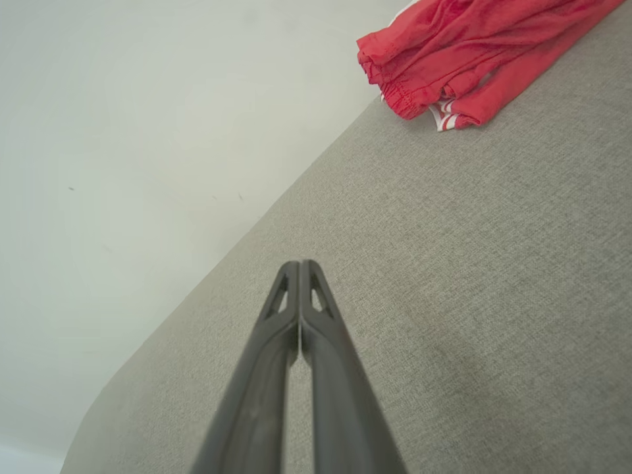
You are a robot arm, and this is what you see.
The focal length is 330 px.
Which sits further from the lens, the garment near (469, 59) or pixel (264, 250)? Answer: pixel (264, 250)
